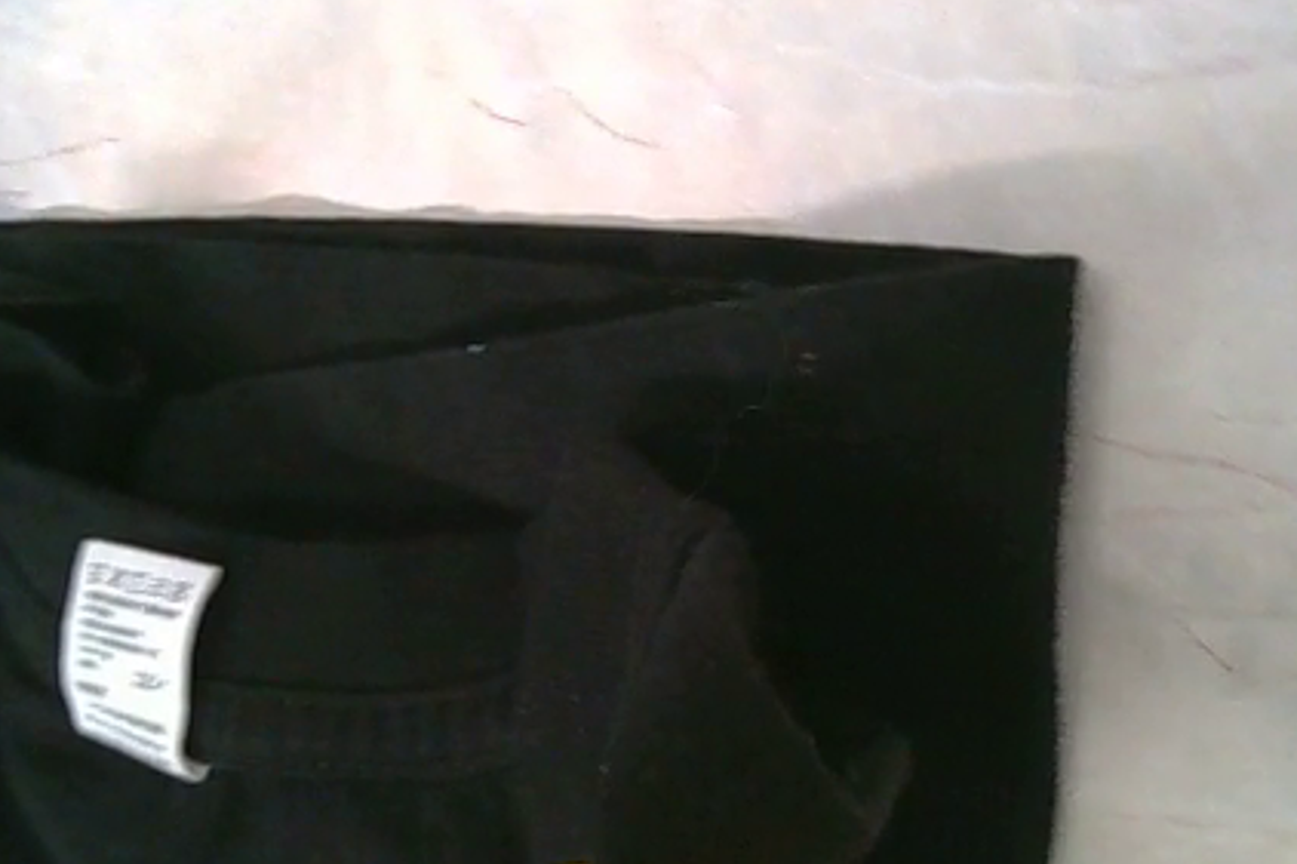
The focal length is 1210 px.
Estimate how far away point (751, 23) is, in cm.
13.8
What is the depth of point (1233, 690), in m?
0.108
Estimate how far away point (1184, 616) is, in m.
0.111
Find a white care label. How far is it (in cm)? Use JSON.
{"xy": [139, 653], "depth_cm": 16.0}
